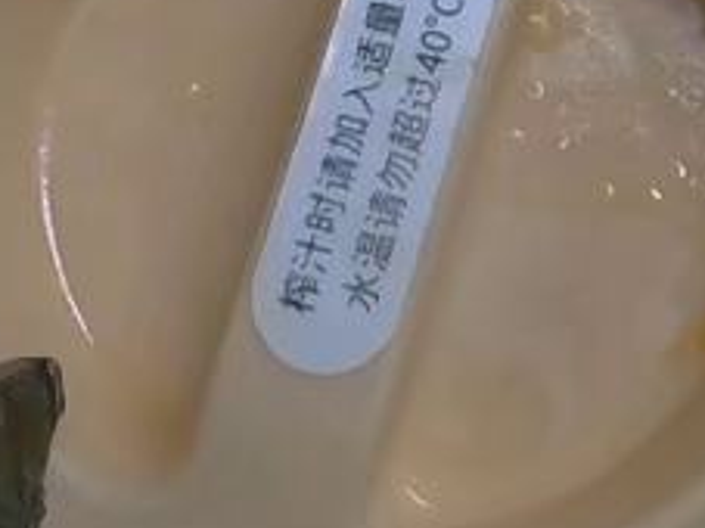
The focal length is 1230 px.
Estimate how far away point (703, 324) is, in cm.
11.1
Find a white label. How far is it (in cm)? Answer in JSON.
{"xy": [374, 150], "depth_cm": 10.1}
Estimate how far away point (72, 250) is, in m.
0.117
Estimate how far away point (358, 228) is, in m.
0.100
